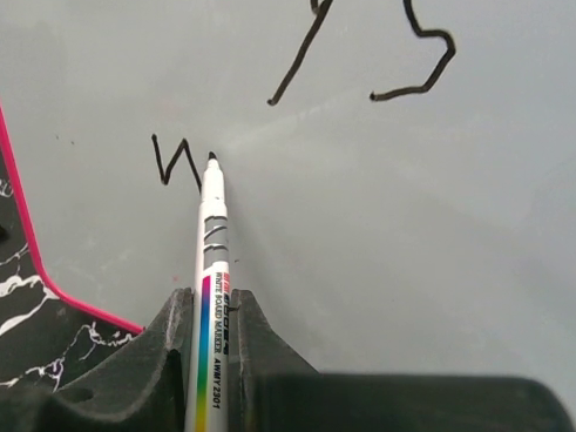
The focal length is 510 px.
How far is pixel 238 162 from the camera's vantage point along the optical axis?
20.1 centimetres

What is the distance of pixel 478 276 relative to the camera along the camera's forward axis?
19.2 cm

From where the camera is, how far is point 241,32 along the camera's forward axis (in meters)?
0.169

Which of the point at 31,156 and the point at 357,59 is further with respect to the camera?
the point at 31,156

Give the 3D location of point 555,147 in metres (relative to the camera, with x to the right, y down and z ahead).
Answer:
(0.078, -0.020, 0.157)

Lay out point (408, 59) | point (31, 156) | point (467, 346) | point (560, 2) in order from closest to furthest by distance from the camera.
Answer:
1. point (560, 2)
2. point (408, 59)
3. point (467, 346)
4. point (31, 156)

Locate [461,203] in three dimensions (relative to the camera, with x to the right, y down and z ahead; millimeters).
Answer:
(58, -4, 178)

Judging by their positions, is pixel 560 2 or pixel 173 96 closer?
pixel 560 2

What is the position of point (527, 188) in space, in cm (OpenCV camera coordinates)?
(7.5, -0.8, 16.7)

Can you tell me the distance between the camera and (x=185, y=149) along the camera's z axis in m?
0.206

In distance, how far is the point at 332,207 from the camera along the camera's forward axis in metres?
0.197

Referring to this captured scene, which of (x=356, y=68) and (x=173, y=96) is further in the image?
(x=173, y=96)

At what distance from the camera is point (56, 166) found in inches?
9.34

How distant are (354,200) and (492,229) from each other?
0.048 m

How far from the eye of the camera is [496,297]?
0.640 feet

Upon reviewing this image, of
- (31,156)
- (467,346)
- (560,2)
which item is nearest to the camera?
(560,2)

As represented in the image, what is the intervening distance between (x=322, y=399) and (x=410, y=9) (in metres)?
0.138

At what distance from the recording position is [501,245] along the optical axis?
18.2cm

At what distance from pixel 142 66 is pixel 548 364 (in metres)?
0.193

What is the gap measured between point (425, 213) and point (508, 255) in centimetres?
3.2

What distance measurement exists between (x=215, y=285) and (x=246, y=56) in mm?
80

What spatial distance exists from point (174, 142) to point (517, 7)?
0.415ft

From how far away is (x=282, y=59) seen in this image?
0.170m
